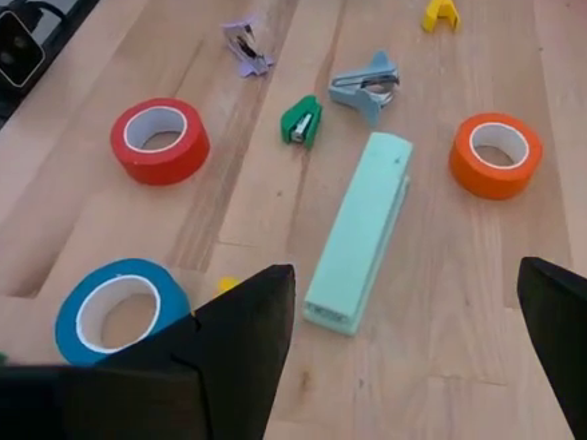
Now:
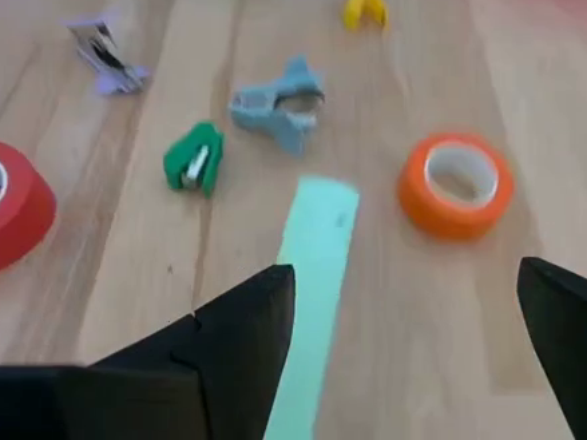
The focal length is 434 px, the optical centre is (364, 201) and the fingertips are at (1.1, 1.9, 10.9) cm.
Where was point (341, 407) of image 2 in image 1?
[381, 310]
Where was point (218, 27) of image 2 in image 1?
[325, 29]
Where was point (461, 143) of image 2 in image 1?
[502, 122]
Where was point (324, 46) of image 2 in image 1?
[404, 44]
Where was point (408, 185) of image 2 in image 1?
[455, 149]
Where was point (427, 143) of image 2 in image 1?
[474, 120]
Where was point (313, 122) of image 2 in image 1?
[389, 100]
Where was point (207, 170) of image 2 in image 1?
[309, 130]
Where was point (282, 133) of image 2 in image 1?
[365, 107]
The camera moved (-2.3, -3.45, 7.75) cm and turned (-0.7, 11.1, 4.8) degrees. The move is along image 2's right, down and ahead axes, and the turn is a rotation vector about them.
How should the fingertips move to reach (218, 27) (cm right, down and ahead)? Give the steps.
Match in image 1: (325, 29)
Lens distortion: small
With the camera's turn undone = (325, 29) rotated by (0.7, -11.1, -4.8) degrees = (222, 23)
Disparity in x = 222 - 218 = 4 px, too small to triangulate
Depth ≈ 30.5 cm
Right of the camera ≈ -10.3 cm
Down from the camera ≈ -12.4 cm
From the fingertips = (right, down, depth) - fingertips = (-10.3, -12.4, 30.5) - (1.1, 1.9, 10.9) = (-11.4, -14.3, 19.6) cm
Between the fingers? no
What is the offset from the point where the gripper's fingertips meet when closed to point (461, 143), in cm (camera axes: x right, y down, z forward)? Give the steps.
Match in image 1: (502, 122)
Lens distortion: small
With the camera's turn undone = (502, 122) rotated by (0.7, -11.1, -4.8) degrees = (407, 112)
Disparity in x = 407 - 461 = -54 px
Pixels from centre = 407 - 364 = 43 px
Depth = (focal length * move right - pixels from centre * move ahead) / disparity = (434 * (-2.3) - 43 * 7.75) / (-54) = (-998.2 - 333.25) / (-54) = -1331.45 / (-54) = 24.7 cm
Right of the camera = (x - centre x) * depth / focal length = (461 - 364) * 24.7 / 434 = 5.5 cm
Down from the camera = (y - centre y) * depth / focal length = (143 - 201) * 24.7 / 434 = -3.3 cm
From the fingertips = (right, down, depth) - fingertips = (5.5, -3.3, 24.7) - (1.1, 1.9, 10.9) = (4.4, -5.2, 13.8) cm
Between the fingers? no
